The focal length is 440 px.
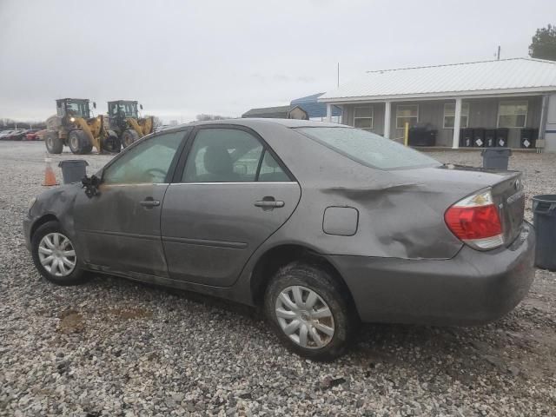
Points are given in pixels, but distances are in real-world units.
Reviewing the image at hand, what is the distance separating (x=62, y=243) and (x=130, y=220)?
1014mm

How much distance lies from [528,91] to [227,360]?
1899cm

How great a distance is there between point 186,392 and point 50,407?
0.74 m

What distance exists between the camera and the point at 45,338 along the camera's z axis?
10.5ft

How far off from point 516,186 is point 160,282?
267 cm

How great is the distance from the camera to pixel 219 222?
302 centimetres

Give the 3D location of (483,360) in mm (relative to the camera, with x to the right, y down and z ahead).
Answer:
(1321, 980, 2834)

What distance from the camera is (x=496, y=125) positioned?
786 inches

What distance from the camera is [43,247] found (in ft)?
13.6

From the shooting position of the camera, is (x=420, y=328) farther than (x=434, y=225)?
Yes

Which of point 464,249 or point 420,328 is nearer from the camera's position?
point 464,249

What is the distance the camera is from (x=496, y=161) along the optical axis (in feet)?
31.7

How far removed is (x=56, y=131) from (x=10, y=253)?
2174 centimetres

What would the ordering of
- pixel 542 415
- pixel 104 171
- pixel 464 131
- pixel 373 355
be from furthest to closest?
pixel 464 131 > pixel 104 171 > pixel 373 355 > pixel 542 415

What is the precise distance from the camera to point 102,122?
75.8ft

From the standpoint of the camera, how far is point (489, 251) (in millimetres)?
2377

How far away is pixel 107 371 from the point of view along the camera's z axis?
2.80 metres

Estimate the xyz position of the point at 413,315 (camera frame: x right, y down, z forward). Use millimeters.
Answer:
(765, 608, 2496)

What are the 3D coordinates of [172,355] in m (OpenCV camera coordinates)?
(-0.71, 0.99, 2.97)

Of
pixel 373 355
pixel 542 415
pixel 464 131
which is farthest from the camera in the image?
pixel 464 131

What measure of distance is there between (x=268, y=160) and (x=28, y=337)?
7.18 ft

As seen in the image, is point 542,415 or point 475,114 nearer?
point 542,415

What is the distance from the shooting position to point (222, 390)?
102 inches
